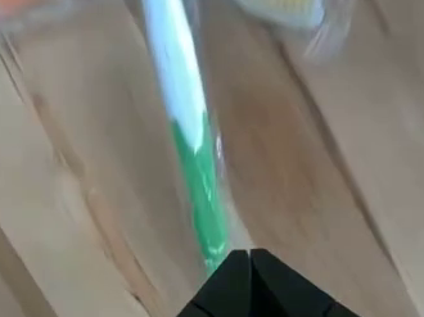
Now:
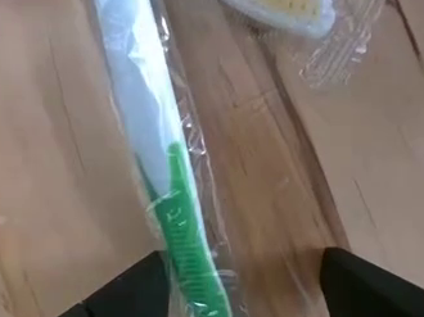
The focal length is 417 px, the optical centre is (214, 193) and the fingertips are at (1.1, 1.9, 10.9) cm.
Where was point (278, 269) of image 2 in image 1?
[303, 200]
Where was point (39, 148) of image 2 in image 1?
[116, 132]
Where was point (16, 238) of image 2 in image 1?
[107, 203]
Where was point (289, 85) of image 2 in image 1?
[296, 66]
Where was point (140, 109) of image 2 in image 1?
[178, 87]
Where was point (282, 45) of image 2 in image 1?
[289, 36]
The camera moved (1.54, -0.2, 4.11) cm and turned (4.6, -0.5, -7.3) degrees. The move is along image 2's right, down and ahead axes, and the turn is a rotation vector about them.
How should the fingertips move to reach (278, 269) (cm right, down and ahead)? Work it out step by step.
Match in image 1: (303, 200)
Lens distortion: small
With the camera's turn undone = (303, 200) rotated by (-4.6, 0.5, 7.3) degrees = (304, 245)
Shift in x = 304 - 278 = 26 px
Pixels from centre = 304 - 214 = 90 px
Depth = (focal length * move right - pixels from centre * move ahead) / shift = (417 * 1.54 - 90 * 4.11) / 26 = (642.18 - 369.9) / 26 = 272.28 / 26 = 10.5 cm
Right of the camera = (x - centre x) * depth / focal length = (278 - 214) * 10.5 / 417 = 1.6 cm
Down from the camera = (y - centre y) * depth / focal length = (269 - 193) * 10.5 / 417 = 1.9 cm
Offset = (right, down, depth) - fingertips = (1.6, 1.9, 10.5) - (1.1, 1.9, 10.9) = (0.5, 0.0, -0.4) cm
Is that point where the fingertips would close? yes
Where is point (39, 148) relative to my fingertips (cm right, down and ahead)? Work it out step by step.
Match in image 1: (116, 132)
Lens distortion: small
With the camera's turn undone = (116, 132) rotated by (-4.6, 0.5, 7.3) degrees = (127, 154)
Shift in x = 127 - 39 = 88 px
Pixels from centre = 127 - 214 = -87 px
Depth = (focal length * move right - pixels from centre * move ahead) / shift = (417 * 1.54 - (-87) * 4.11) / 88 = (642.18 - (-357.57)) / 88 = 999.75 / 88 = 11.4 cm
Right of the camera = (x - centre x) * depth / focal length = (39 - 214) * 11.4 / 417 = -4.8 cm
Down from the camera = (y - centre y) * depth / focal length = (148 - 193) * 11.4 / 417 = -1.2 cm
Offset = (right, down, depth) - fingertips = (-4.8, -1.2, 11.4) - (1.1, 1.9, 10.9) = (-5.9, -3.1, 0.5) cm
Is that point where the fingertips would close? no
